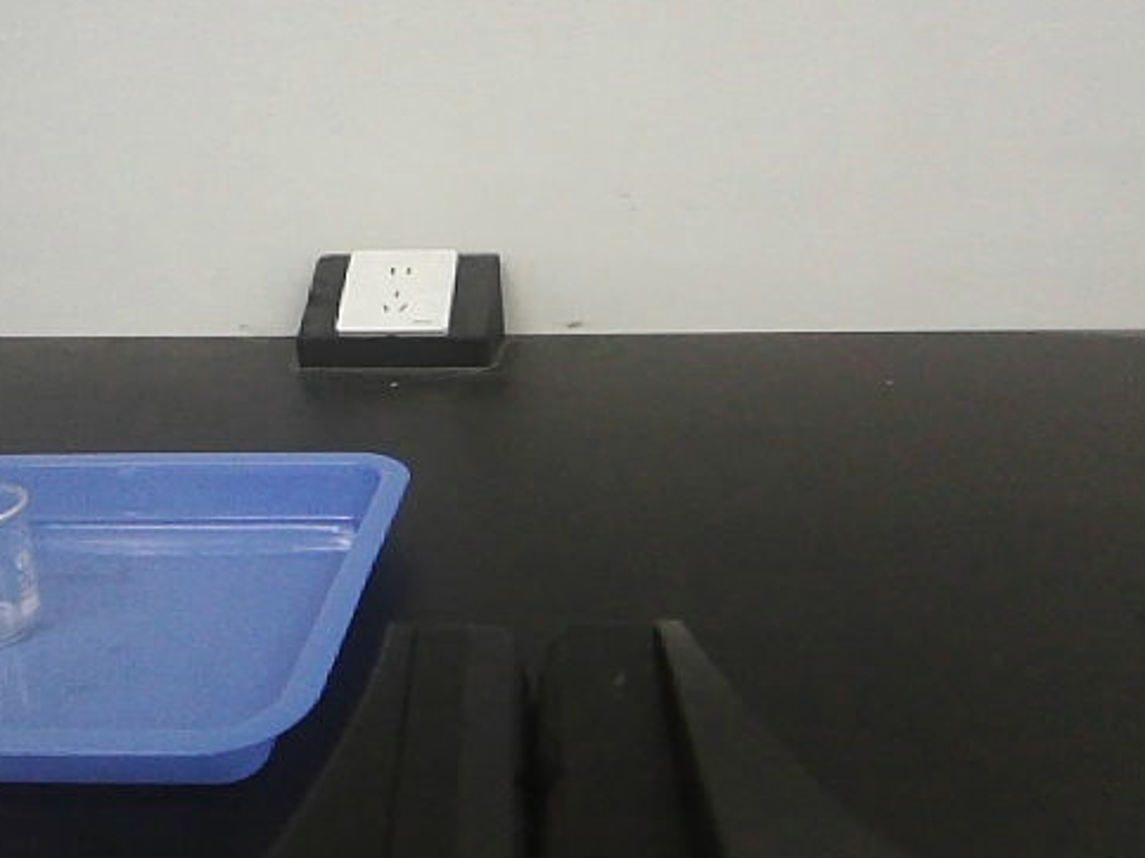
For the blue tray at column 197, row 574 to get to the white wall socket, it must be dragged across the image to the right.
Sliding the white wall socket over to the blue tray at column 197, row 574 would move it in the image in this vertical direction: down.
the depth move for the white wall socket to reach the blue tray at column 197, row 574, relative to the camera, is closer
